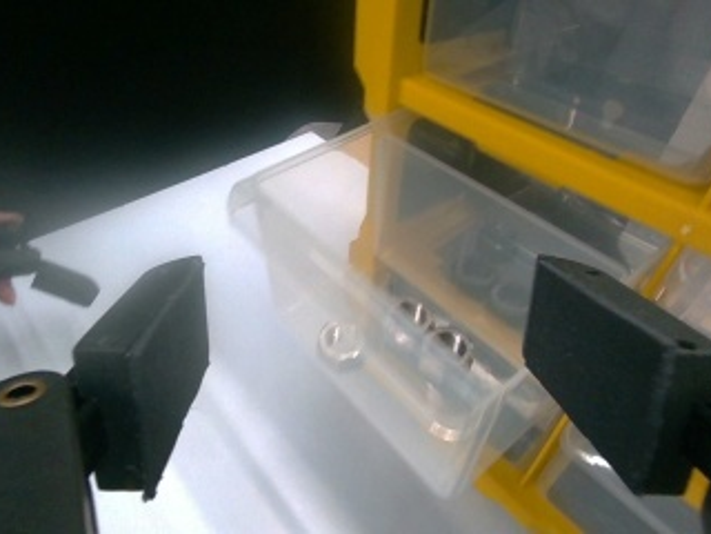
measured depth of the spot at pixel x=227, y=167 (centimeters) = 54
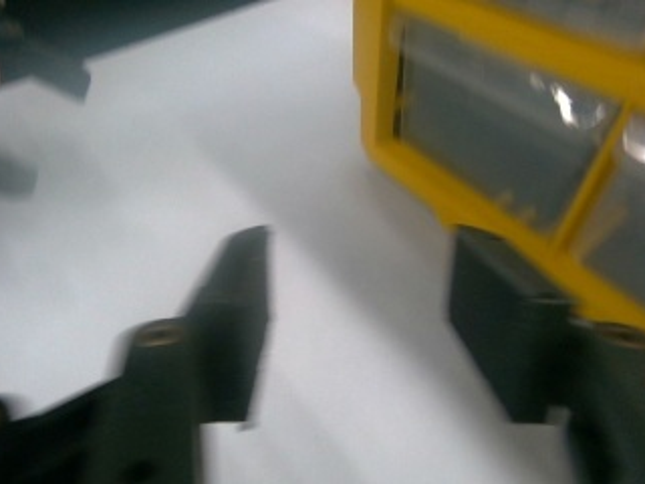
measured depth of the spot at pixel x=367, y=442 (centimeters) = 19
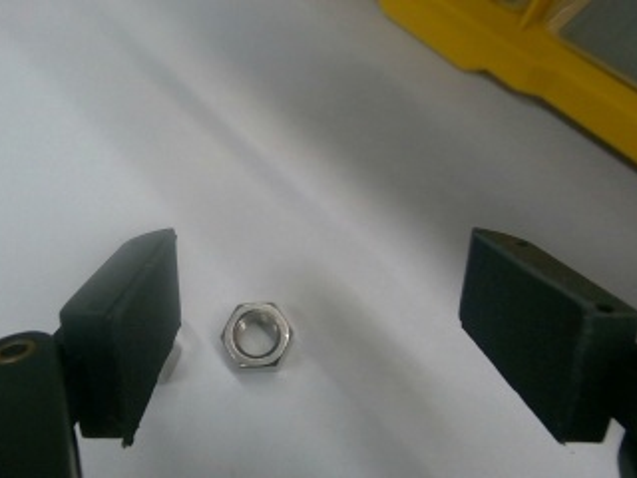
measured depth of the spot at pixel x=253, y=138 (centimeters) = 18
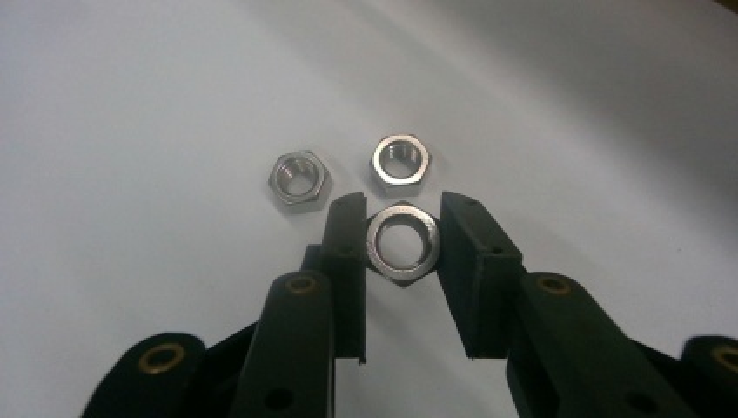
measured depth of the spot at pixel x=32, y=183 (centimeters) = 16
